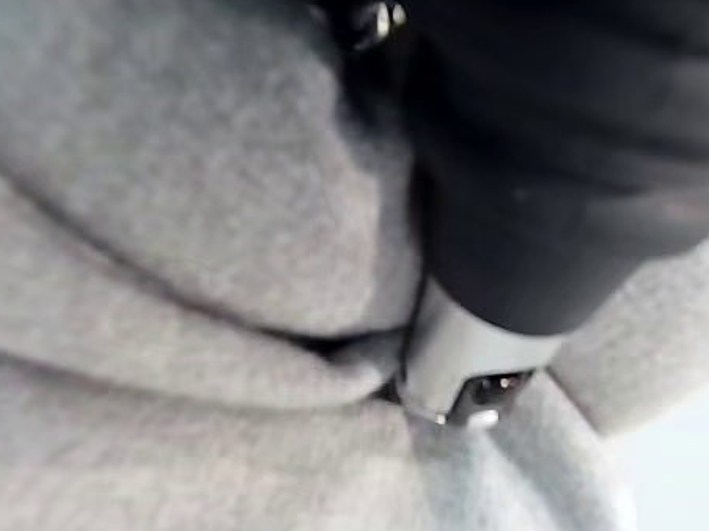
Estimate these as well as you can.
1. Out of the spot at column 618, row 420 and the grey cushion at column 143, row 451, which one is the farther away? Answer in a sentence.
In this photo, of the spot at column 618, row 420 and the grey cushion at column 143, row 451, the more distant one is the spot at column 618, row 420.
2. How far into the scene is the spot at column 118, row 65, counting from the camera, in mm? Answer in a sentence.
By my estimate, the spot at column 118, row 65 is 64 mm from the camera.
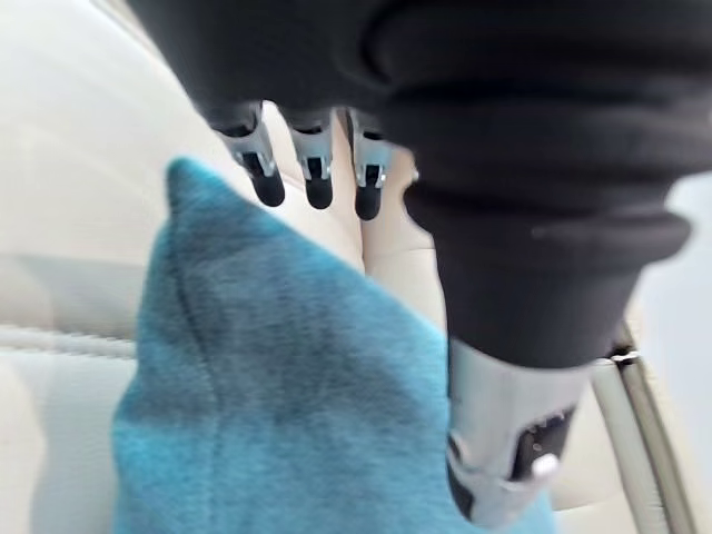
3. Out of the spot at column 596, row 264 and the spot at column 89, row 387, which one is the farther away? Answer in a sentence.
In this photo, of the spot at column 596, row 264 and the spot at column 89, row 387, the more distant one is the spot at column 89, row 387.
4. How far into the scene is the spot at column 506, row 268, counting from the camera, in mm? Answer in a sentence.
By my estimate, the spot at column 506, row 268 is 48 mm from the camera.
